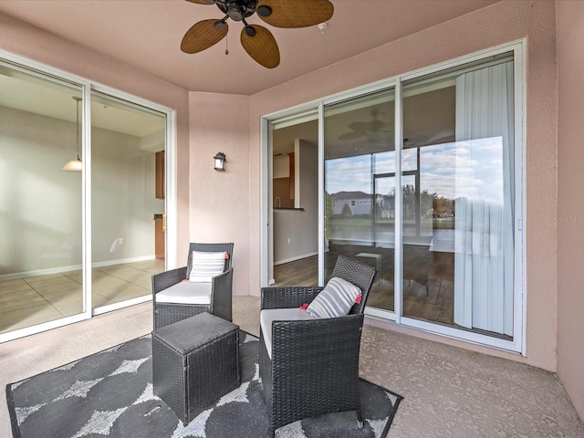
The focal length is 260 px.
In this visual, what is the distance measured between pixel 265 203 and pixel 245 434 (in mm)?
2851

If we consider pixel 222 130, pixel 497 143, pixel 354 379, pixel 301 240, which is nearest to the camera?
pixel 354 379

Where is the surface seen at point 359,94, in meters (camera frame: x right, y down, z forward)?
(0.76, -1.41, 2.91)

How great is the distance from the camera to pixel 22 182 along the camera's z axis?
105 inches

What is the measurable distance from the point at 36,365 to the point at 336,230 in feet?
9.90

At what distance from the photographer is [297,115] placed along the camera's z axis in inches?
144

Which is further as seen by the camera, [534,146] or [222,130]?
[222,130]

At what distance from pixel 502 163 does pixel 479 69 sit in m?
0.88

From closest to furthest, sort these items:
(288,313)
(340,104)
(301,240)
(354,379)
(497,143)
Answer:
(354,379) → (288,313) → (497,143) → (340,104) → (301,240)

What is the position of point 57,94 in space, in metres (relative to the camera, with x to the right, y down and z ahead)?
(-2.53, -1.34, 2.76)

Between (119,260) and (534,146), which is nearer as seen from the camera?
(534,146)

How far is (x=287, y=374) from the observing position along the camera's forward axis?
1288 mm

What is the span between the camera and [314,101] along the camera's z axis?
3.24 meters

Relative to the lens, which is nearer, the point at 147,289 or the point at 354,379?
the point at 354,379

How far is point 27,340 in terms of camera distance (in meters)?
2.39

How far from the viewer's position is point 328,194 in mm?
3268

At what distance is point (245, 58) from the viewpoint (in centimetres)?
292

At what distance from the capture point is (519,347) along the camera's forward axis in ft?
6.84

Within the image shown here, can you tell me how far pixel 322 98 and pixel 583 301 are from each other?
2902 millimetres

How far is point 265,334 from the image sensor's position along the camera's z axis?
5.19ft

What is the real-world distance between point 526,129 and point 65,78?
14.3 ft

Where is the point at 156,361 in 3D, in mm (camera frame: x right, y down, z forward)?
(-849, 895, 1606)

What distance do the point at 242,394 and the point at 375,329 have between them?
1549 millimetres
